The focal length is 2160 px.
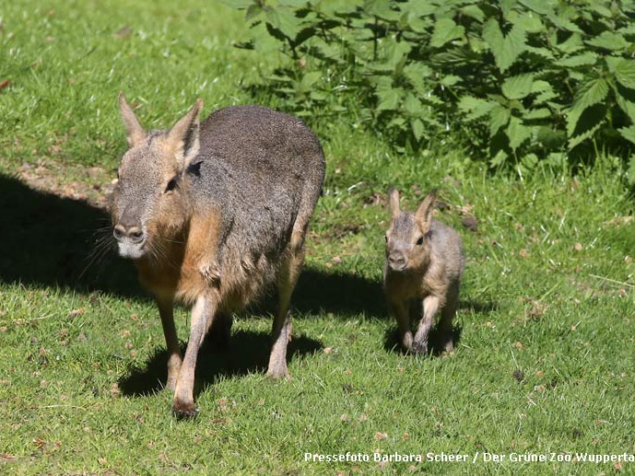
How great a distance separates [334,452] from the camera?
34.3ft

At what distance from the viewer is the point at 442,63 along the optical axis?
1763 centimetres

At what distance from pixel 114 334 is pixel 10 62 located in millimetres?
6554

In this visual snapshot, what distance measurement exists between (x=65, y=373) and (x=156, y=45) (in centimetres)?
1081

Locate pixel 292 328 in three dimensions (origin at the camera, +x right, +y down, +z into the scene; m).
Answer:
(-0.16, 0.58, 13.94)

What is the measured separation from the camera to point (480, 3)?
17.1 meters

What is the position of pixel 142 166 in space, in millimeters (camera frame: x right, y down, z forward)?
(-835, -343, 10307)

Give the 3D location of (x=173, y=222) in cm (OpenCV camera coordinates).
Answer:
(-70, -8, 1048)

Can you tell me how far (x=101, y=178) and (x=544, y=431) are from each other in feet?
21.5

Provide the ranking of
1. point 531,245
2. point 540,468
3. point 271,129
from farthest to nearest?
1. point 531,245
2. point 271,129
3. point 540,468

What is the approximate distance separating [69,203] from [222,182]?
4676mm

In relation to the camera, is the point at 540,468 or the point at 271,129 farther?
the point at 271,129

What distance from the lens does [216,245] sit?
1125cm

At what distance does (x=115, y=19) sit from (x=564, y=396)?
13471 mm

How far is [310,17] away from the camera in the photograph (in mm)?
18250

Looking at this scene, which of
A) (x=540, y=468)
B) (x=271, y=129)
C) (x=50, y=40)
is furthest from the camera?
(x=50, y=40)

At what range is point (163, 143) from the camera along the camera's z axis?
34.8ft

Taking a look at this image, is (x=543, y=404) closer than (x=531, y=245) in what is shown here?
Yes

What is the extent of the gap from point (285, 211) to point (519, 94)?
15.9 feet

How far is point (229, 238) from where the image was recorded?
11559 millimetres

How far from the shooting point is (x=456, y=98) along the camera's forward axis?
707 inches

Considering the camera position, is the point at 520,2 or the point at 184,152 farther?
the point at 520,2

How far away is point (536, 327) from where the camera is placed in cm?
1387
